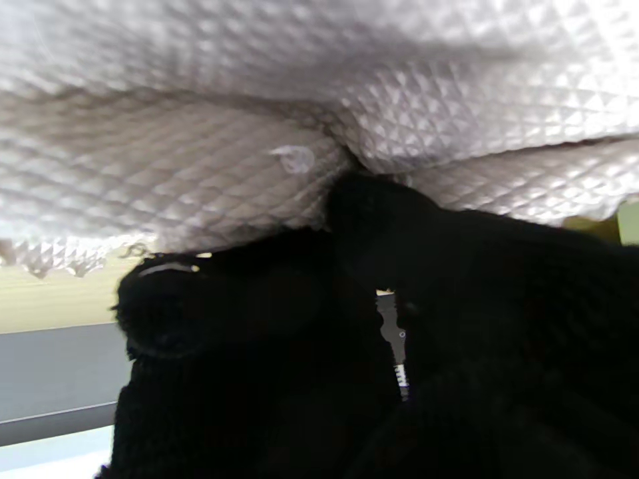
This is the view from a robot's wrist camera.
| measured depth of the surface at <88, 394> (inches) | 19.4 |
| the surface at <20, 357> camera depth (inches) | 19.1 |
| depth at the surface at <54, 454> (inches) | 17.5 |
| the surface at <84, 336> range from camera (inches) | 19.9 |
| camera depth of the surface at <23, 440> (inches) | 18.0 |
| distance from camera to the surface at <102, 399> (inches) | 19.4 |
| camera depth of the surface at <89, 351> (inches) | 19.8 |
